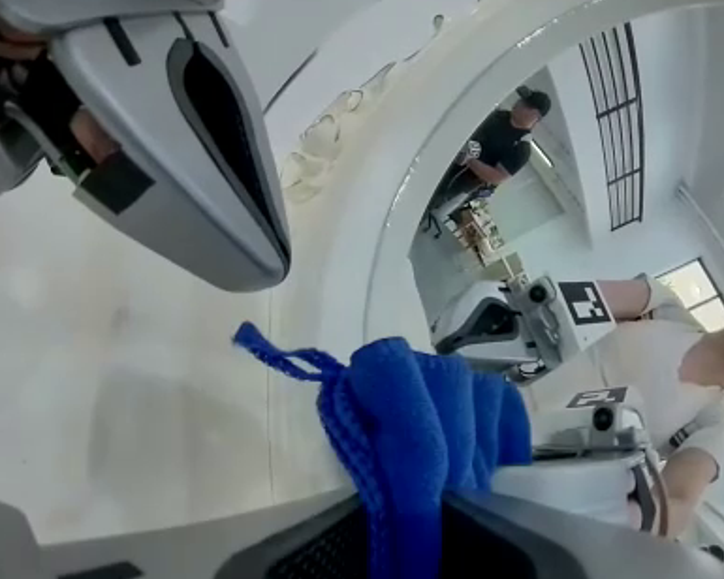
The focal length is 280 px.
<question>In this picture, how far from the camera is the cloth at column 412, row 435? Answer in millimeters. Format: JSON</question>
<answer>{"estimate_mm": 81}</answer>
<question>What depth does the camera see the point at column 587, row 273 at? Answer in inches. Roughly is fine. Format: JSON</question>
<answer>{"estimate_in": 181}</answer>
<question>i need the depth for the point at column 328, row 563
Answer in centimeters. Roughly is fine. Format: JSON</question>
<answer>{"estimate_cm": 6}</answer>
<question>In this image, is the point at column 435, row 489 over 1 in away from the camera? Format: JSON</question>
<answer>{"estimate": true}</answer>
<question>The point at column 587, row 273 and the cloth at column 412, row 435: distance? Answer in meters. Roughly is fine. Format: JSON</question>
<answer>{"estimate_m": 6.34}</answer>
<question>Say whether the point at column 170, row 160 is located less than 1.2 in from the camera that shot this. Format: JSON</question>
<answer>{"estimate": false}</answer>
